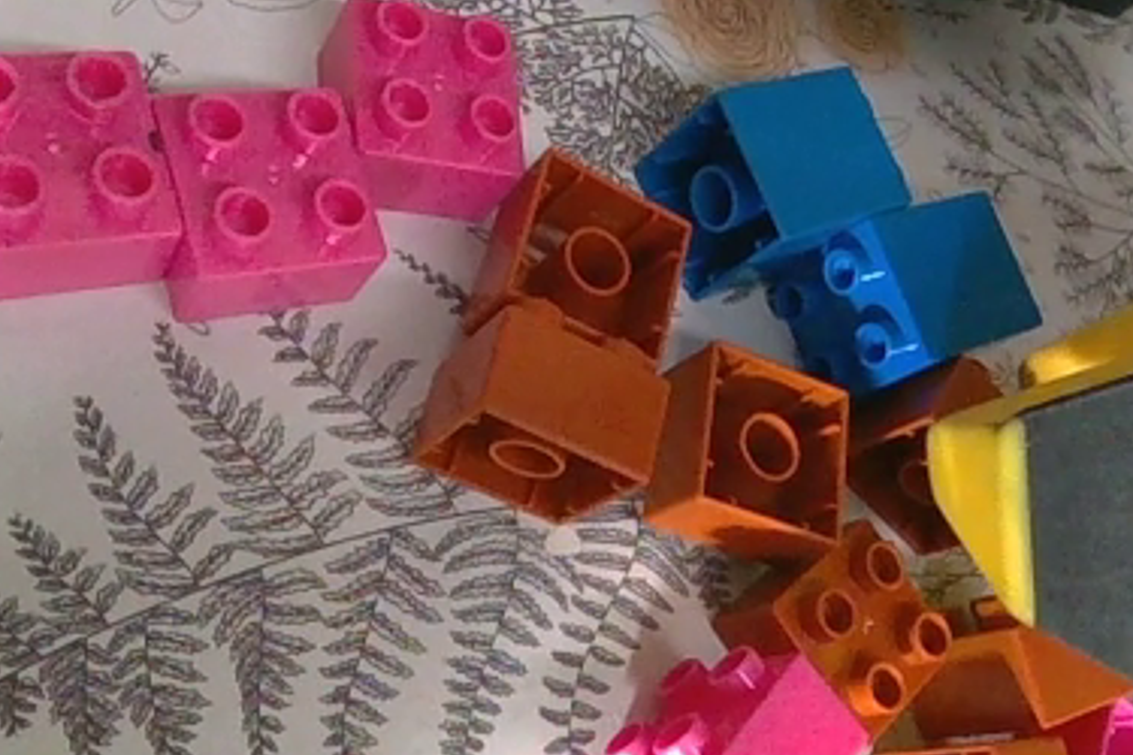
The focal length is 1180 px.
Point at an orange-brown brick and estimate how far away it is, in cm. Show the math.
Position in the image: (853, 611)
Edge pixels: (792, 577), (913, 699)
Apparent size = sqrt((913 - 792)^2 + (699 - 577)^2) = 172 px
Actual size: about 3.1 cm
Depth = focal length * actual size / apparent size = 1180 * 3.1 / 172 = 21.3 cm
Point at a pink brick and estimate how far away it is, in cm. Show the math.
Position in the image: (430, 80)
Edge pixels: (422, 7), (422, 209)
Apparent size = 209 - 7 = 202 px
Actual size: about 3.5 cm
Depth = focal length * actual size / apparent size = 1180 * 3.5 / 202 = 20.4 cm
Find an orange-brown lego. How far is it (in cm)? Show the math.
Position in the image: (747, 481)
Edge pixels: (735, 551), (769, 364)
Apparent size = sqrt((769 - 735)^2 + (551 - 364)^2) = 190 px
Actual size: about 3.6 cm
Depth = focal length * actual size / apparent size = 1180 * 3.6 / 190 = 22.4 cm
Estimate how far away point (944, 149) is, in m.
0.30
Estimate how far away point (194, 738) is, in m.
0.18
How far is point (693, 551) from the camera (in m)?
0.23
